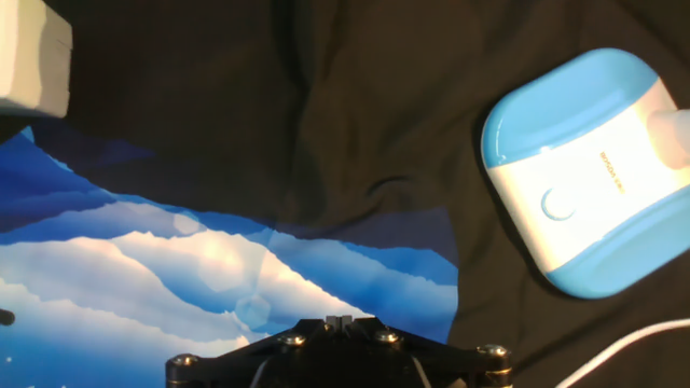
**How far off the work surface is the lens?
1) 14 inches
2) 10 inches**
1

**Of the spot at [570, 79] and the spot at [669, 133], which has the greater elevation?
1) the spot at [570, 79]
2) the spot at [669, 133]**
2

